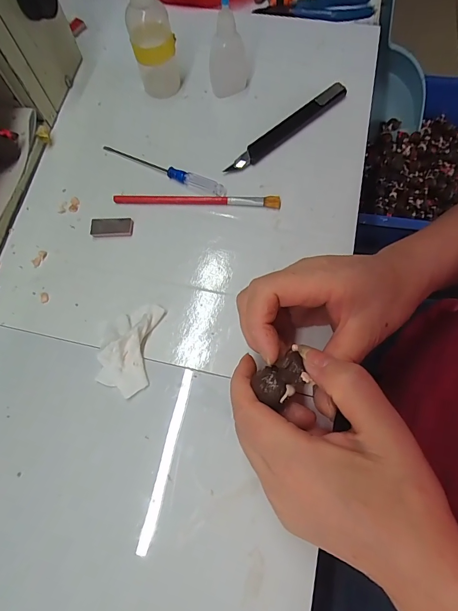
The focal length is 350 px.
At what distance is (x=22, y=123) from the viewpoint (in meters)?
0.311

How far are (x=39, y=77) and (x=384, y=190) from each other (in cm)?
62.6

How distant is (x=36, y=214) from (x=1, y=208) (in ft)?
0.086

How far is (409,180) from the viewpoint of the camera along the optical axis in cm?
70.3

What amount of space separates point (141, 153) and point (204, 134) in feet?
0.207

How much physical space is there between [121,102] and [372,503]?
0.393m

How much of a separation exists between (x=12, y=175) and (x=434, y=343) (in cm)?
39.0

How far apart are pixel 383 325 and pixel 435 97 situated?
0.764m

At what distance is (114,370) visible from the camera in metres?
0.253

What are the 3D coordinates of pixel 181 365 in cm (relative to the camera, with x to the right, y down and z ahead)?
(-3.5, 4.4, 25.9)

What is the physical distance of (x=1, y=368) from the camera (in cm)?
26.4

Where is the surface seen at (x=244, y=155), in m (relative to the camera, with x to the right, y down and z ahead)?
(0.014, -0.136, 0.316)

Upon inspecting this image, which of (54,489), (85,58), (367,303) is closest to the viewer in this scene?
(367,303)

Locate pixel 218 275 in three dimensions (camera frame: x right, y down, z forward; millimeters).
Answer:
(-9, -24, 282)

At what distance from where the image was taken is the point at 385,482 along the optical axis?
161 millimetres

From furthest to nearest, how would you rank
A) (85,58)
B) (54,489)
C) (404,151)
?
(404,151), (85,58), (54,489)

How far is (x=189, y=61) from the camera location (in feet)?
1.196

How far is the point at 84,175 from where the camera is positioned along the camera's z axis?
320mm

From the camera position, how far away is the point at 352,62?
0.359 m

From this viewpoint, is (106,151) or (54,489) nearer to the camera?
(54,489)

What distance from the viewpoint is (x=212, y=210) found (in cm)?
30.0

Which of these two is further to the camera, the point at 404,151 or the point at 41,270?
the point at 404,151

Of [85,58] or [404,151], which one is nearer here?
[85,58]
